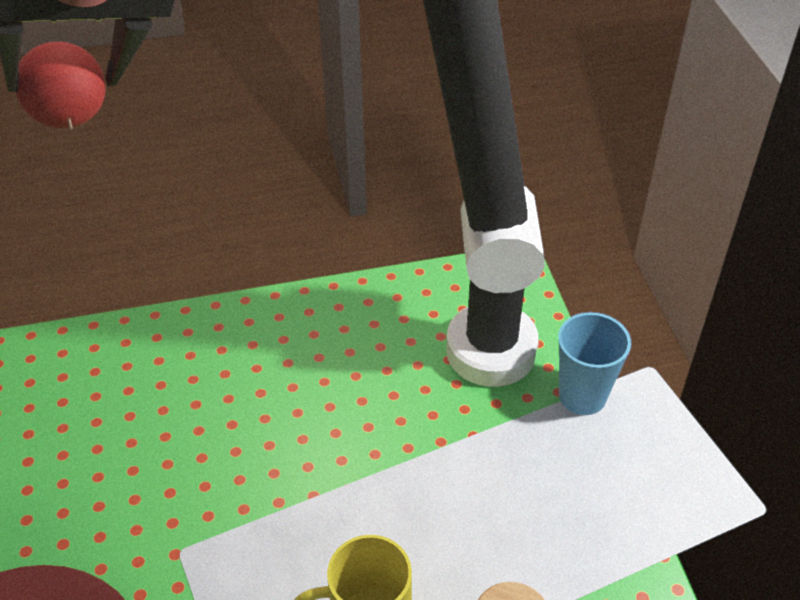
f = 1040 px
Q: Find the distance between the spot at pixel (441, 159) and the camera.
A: 270.7 centimetres
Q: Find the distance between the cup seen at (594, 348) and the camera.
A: 111.6 centimetres
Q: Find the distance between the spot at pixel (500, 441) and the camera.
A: 109.5 centimetres
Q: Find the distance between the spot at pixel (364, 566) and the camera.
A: 94.3 centimetres
